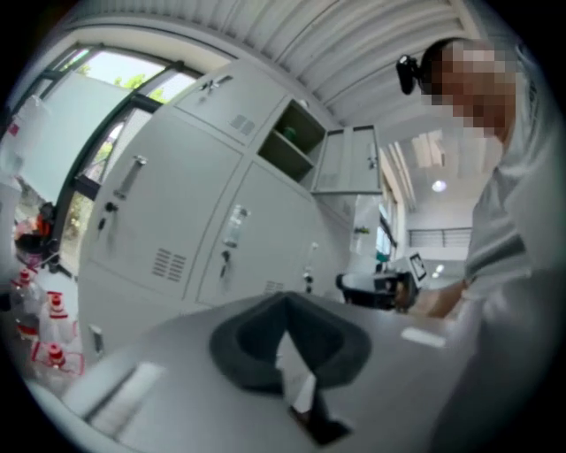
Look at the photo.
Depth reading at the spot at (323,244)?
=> 52.9 cm
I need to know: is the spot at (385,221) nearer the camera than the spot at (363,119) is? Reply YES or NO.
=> NO
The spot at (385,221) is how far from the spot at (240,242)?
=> 406.1 cm
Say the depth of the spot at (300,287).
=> 44.7 cm
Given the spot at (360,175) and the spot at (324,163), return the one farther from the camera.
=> the spot at (324,163)
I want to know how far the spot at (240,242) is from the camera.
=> 34.1 cm
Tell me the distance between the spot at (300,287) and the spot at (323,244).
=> 19.5 cm
